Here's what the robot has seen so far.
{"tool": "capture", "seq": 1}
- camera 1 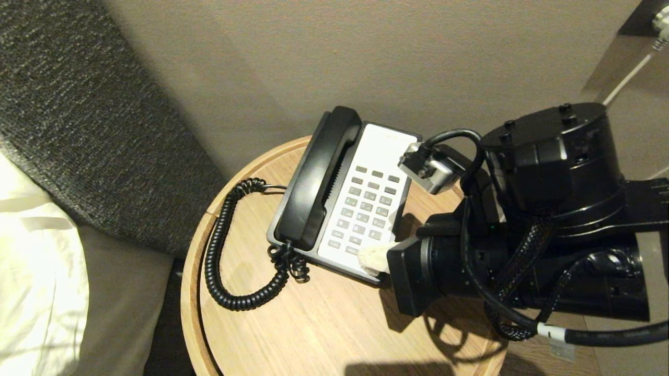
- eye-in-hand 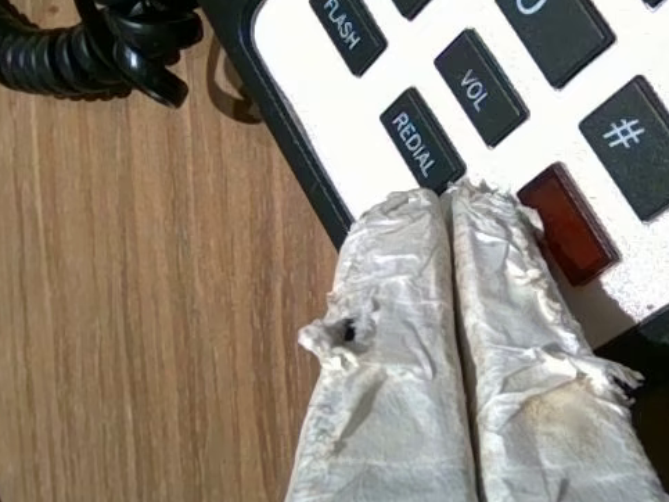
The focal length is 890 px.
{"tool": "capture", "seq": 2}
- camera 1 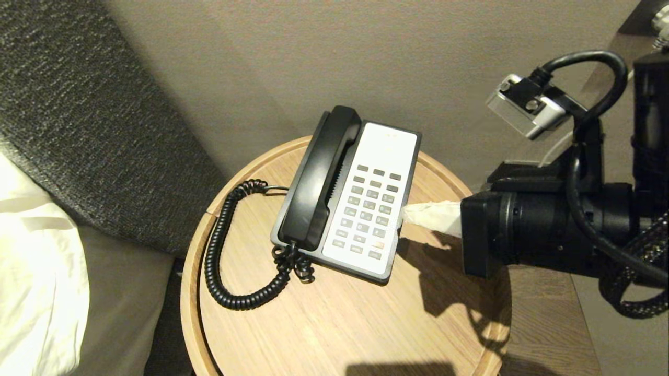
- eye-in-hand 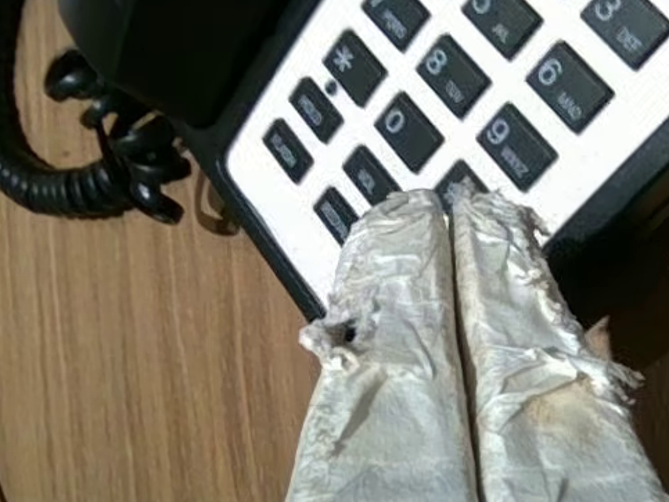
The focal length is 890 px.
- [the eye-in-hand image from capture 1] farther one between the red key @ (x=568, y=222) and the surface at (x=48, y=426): the surface at (x=48, y=426)
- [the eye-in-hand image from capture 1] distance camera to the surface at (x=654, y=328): 10.7 centimetres
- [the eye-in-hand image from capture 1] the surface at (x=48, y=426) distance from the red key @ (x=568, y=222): 17.8 centimetres
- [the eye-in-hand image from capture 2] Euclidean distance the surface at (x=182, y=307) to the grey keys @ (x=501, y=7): 14.8 centimetres
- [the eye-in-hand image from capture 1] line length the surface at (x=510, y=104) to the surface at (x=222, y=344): 11.0 centimetres
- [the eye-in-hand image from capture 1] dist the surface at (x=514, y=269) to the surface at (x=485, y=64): 3.2 centimetres
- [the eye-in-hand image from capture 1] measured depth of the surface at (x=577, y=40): 10.9 centimetres
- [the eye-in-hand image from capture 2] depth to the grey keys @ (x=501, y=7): 16.8 centimetres
